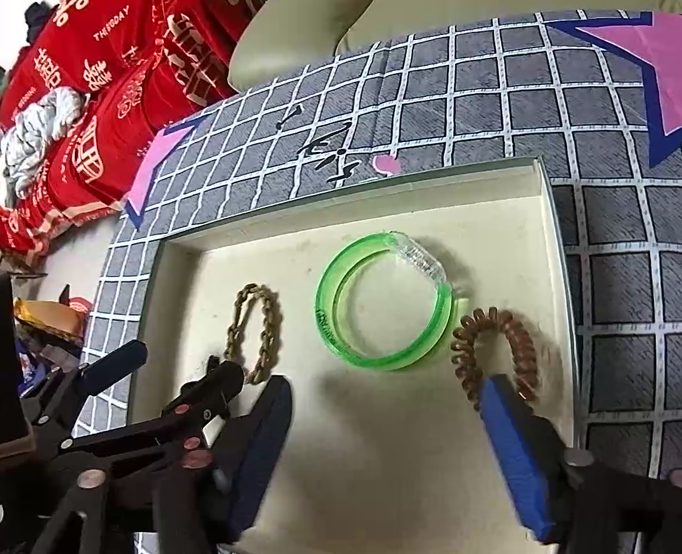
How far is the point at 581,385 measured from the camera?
150 mm

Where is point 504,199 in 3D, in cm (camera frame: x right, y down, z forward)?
(9.1, -4.5, 19.9)

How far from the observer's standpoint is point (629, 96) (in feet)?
0.593

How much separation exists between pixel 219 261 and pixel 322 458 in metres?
0.174

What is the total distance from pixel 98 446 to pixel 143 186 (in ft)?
1.268

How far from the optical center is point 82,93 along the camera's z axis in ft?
4.779

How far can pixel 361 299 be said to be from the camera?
8.71 inches

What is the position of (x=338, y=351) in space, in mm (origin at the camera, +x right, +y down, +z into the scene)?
(-2, 40, 204)

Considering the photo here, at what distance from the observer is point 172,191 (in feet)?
1.271

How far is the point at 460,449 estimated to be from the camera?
0.165 meters

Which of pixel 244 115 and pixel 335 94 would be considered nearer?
pixel 335 94

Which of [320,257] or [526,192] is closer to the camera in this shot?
[526,192]

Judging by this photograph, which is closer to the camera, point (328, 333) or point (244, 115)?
point (328, 333)

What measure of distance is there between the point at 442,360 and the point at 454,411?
2.7cm

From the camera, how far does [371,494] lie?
0.178m

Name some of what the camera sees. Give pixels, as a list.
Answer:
- brown coil hair tie (492, 347)
- green bracelet (384, 312)

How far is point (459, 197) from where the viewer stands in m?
0.206

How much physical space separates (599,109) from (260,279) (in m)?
0.258
